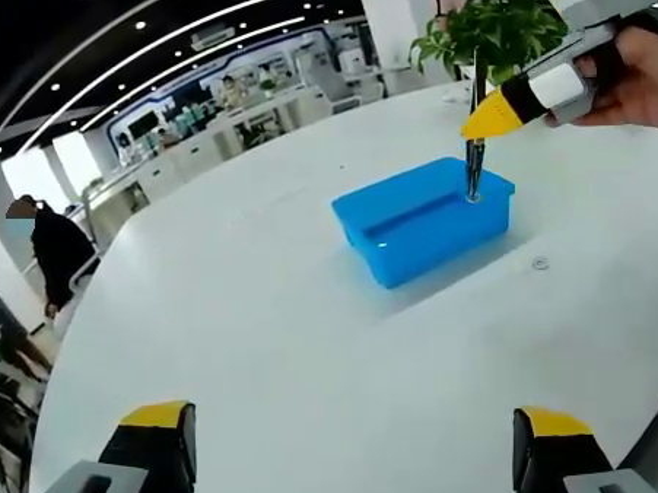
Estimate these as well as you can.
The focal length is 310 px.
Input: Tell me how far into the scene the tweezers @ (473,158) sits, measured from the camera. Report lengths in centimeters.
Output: roughly 20.6 centimeters
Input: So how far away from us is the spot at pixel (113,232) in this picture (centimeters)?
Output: roughly 286.3 centimeters
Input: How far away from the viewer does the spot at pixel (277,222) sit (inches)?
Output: roughly 18.9 inches
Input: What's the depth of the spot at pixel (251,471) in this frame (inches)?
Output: roughly 7.0 inches
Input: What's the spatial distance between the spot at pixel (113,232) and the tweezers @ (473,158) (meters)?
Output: roughly 3.696 meters
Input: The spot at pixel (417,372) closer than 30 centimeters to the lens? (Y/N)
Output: Y
